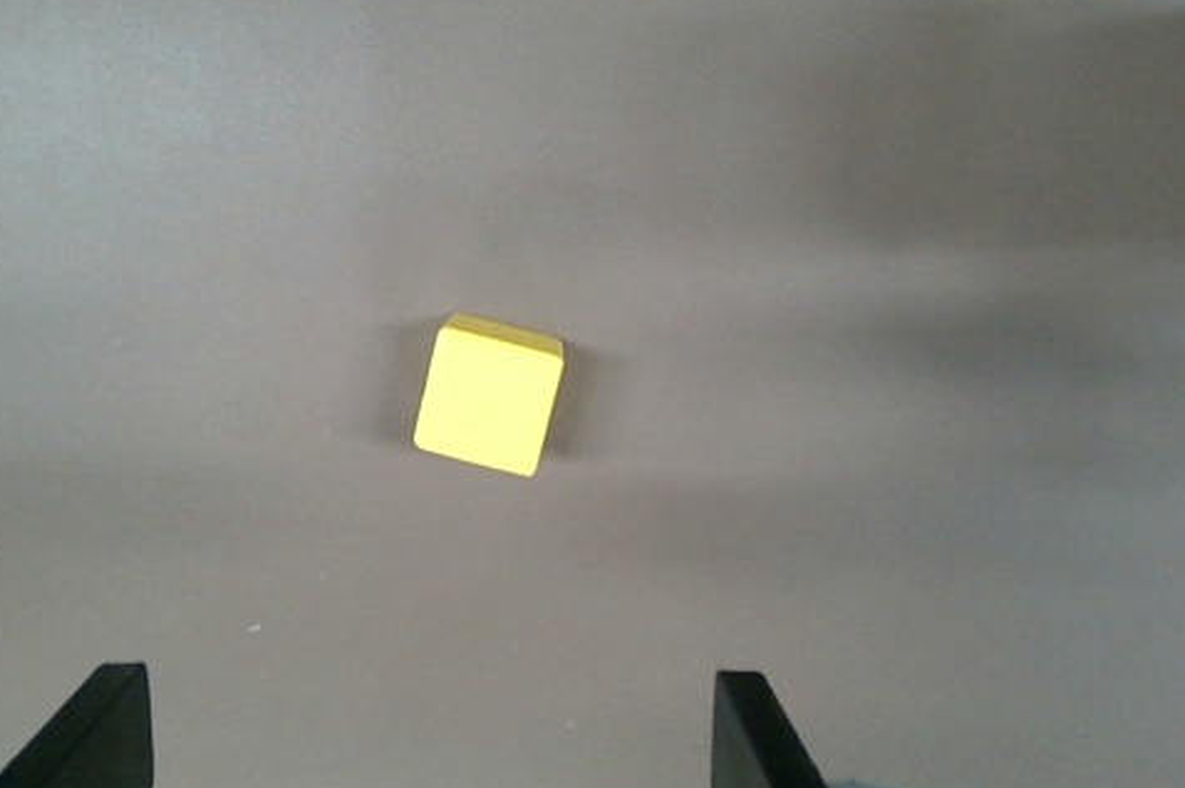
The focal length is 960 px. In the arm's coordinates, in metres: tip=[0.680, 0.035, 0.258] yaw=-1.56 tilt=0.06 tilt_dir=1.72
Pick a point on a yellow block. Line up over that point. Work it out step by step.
Yellow block: at (494, 372)
Spot straight below the gripper: (504, 430)
Error right in the image ≈ -0.004 m
Error up in the image ≈ 0.023 m
Image right, in the arm's axes = (cos(yaw), sin(yaw)) = (cos(-1.56), sin(-1.56)) = (0.011, -1.000)
Image up, in the arm's axes = (-sin(yaw), cos(yaw)) = (1.000, 0.011)
Move = error right × image right + error up × image up = -0.004 × (0.011, -1.000) + 0.023 × (1.000, 0.011) = (0.023, 0.004) m
New position = tip + move = (0.680, 0.035) + (0.023, 0.004) = (0.703, 0.039) m
Length of the move = √(0.023² + 0.004²) = 0.023 m
Lined up before the move (within 0.02 m)? 0.023 ≥ 0.02, so no
